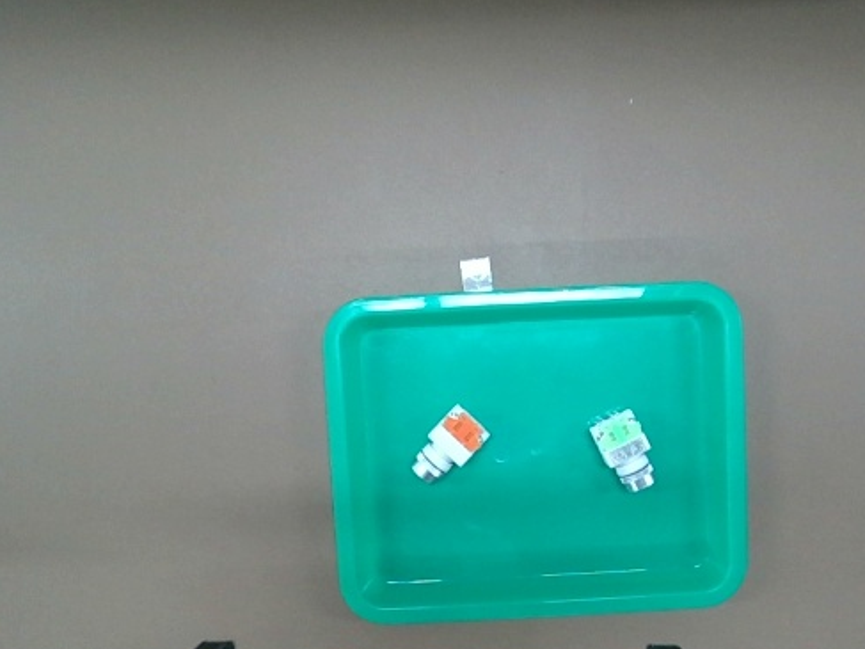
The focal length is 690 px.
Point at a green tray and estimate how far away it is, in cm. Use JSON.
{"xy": [530, 532], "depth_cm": 58.4}
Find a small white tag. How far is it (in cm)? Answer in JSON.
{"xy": [475, 267], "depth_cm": 57.1}
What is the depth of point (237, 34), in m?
0.56
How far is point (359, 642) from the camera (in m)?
0.59
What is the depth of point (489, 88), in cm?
56.1
